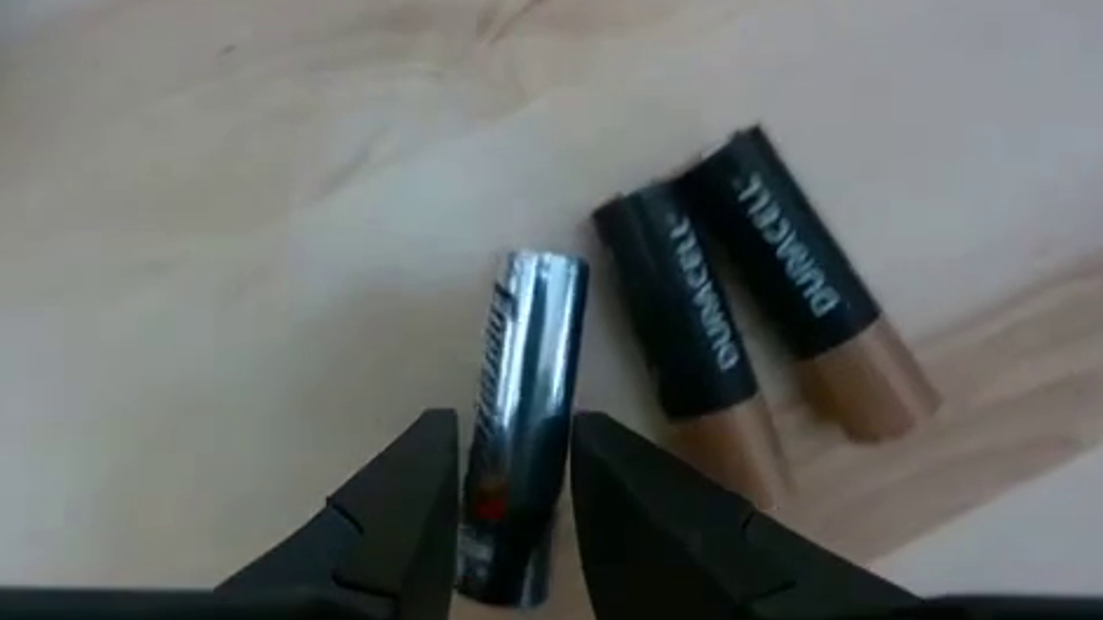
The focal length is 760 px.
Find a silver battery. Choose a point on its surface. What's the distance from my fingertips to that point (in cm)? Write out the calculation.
Where the fingertips would meet: pixel (516, 453), depth ≈ 11.0 cm
Silver battery: pixel (524, 419), depth ≈ 10.7 cm
Ahead = object depth - fingertip depth = 10.7 - 11.0 = -0.3 cm
Right of the fingertips ≈ 0.1 cm
Down from the fingertips ≈ -0.5 cm
Straight-line distance = √(ahead² + right² + down²) = √((-0.3)² + 0.1² + (-0.5)²) = 0.6 cm
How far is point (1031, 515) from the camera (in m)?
0.122
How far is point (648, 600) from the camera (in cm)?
7.5
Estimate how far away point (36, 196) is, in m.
0.114
